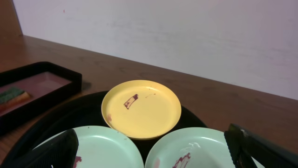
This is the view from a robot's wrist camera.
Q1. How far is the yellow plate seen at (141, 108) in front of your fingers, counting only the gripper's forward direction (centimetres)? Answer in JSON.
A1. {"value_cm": 23.8}

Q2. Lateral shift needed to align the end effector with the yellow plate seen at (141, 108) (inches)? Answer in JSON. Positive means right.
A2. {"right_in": -0.7}

